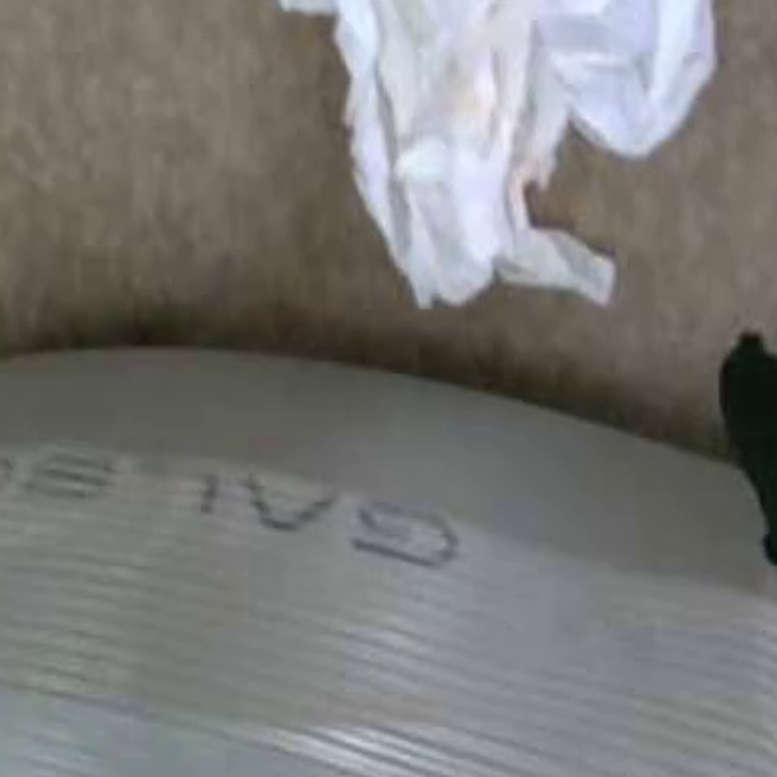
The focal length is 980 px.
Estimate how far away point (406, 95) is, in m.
0.215
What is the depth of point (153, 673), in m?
0.182
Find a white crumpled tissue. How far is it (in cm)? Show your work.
Pixel: (512, 109)
Opposite edges: (334, 22), (716, 32)
Apparent size = sqrt((716 - 334)^2 + (32 - 22)^2) = 382 px
True size ≈ 8.2 cm
Depth = focal length * true size / apparent size = 980 * 8.2 / 382 = 21.0 cm
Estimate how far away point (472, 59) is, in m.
0.208
